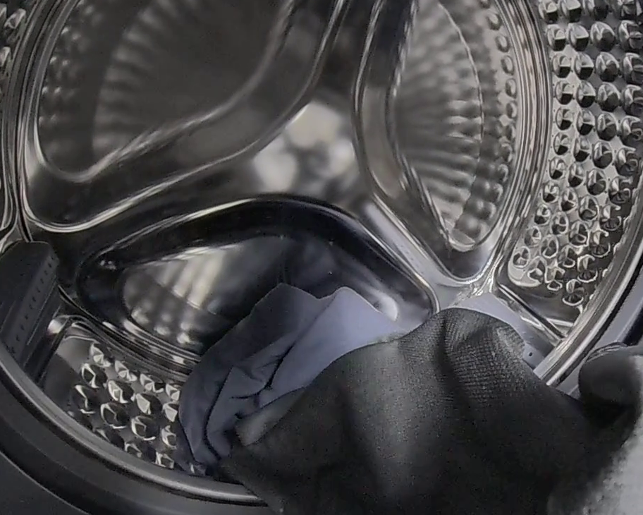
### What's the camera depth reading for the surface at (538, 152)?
Approximately 35.9 centimeters.

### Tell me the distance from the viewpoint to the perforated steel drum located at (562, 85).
Approximately 29.8 centimeters.

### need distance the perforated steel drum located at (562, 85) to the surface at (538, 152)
Approximately 8.2 centimeters.

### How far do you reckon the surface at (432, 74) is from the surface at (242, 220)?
Approximately 21.6 centimeters.

